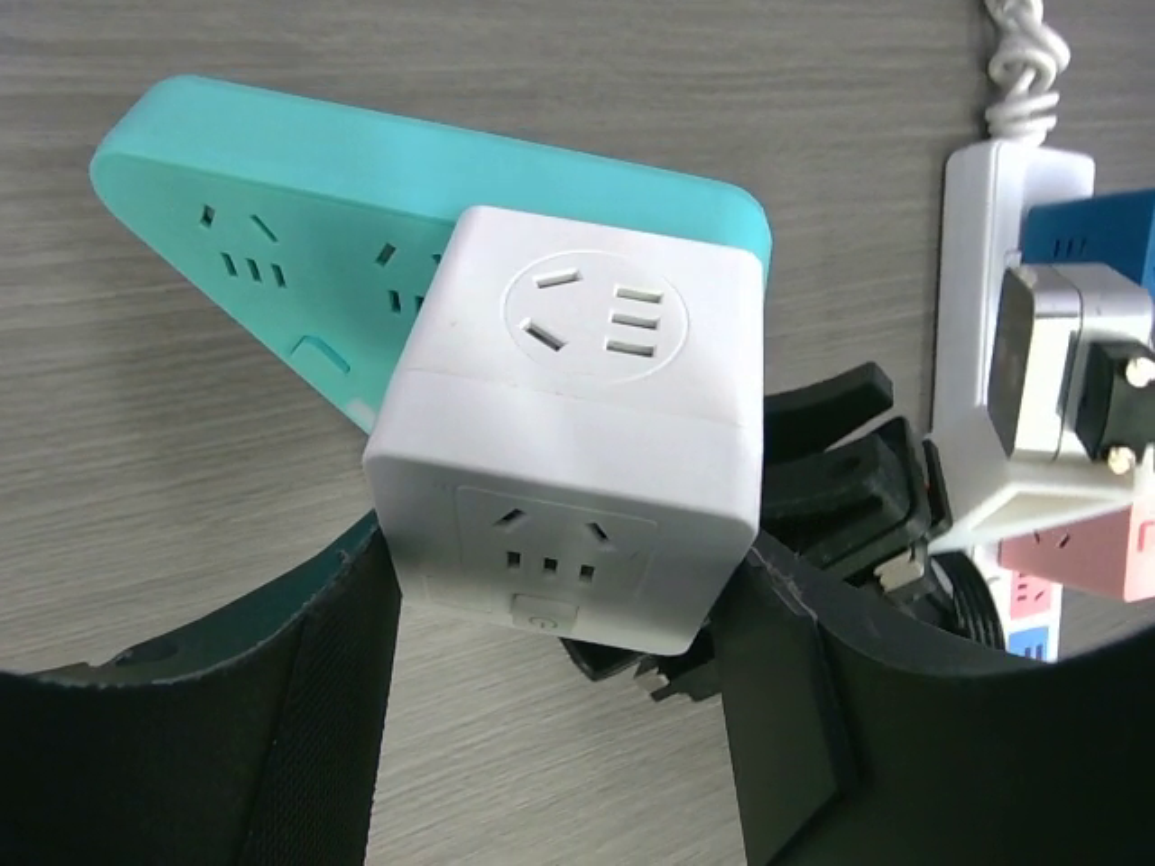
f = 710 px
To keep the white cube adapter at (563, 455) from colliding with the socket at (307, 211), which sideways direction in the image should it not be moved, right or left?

Left

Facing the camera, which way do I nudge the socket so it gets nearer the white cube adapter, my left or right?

Left

